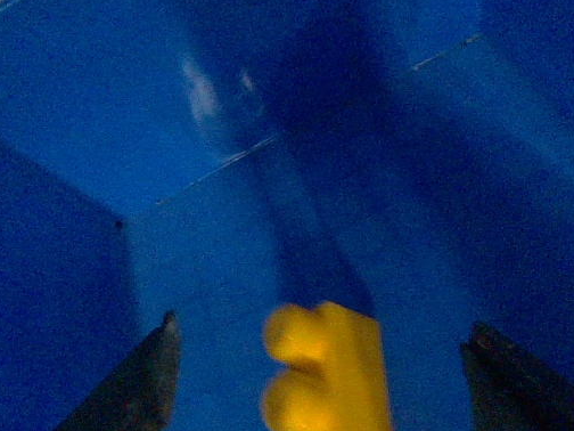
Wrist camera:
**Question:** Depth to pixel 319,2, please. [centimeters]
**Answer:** Maybe 30.2 centimeters.

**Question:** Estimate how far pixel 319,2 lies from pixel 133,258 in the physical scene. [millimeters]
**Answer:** Approximately 224 millimeters.

